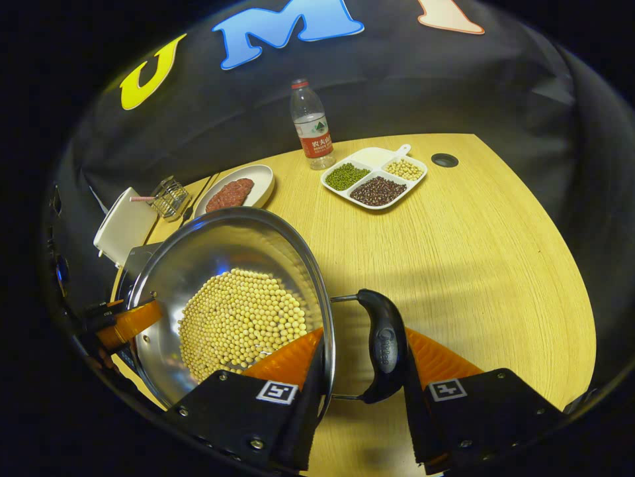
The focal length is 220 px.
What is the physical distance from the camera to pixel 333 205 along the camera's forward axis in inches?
13.34

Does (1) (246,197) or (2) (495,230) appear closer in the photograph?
(2) (495,230)

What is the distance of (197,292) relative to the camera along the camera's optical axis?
0.245 meters

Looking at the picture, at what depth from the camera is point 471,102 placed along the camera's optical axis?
0.294 metres

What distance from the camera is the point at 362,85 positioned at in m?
0.343

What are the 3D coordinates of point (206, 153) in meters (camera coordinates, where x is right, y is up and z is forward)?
(-0.355, 0.290, 0.540)

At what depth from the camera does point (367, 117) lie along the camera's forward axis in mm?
417

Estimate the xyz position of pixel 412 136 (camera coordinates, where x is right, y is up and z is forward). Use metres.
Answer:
(0.217, 0.288, 0.423)

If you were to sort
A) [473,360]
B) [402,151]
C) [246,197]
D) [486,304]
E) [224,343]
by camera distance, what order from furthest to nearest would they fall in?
[246,197] > [402,151] > [224,343] > [486,304] > [473,360]

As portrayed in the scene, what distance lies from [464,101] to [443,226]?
0.389 meters

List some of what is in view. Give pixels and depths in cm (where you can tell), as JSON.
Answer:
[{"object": "wooden table", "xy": [463, 252], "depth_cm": 20.7}, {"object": "water bottle", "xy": [312, 129]}, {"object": "divided dish", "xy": [376, 179], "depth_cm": 33.1}]

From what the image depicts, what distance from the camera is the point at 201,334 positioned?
0.206m

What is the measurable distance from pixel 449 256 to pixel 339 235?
149 mm

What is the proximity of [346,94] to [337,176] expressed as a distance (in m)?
0.240

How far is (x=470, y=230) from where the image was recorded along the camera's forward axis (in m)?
0.221

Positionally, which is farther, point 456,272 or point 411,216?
point 411,216

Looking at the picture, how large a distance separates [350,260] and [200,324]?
0.711 ft

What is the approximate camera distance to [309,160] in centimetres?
41.1
